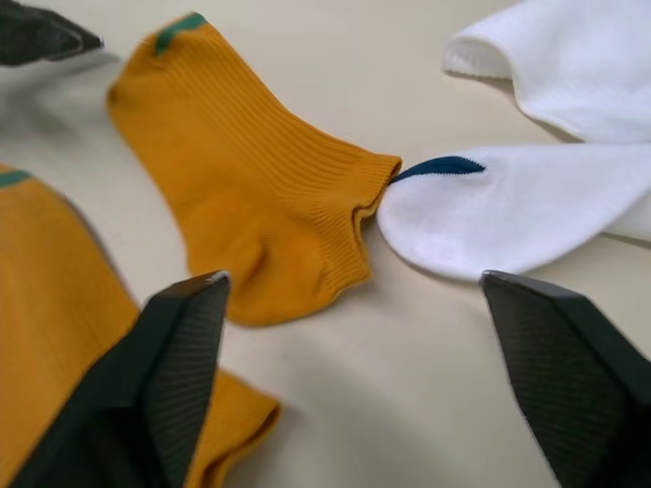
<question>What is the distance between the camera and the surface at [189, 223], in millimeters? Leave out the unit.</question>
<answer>182</answer>
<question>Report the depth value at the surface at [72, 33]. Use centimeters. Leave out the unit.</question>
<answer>23.7</answer>
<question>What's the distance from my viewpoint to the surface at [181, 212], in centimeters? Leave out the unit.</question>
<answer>18.6</answer>
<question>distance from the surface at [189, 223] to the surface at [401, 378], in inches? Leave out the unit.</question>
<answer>4.5</answer>
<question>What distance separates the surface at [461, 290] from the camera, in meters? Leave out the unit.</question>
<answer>0.151</answer>
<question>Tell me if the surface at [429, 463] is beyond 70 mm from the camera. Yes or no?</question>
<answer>yes</answer>
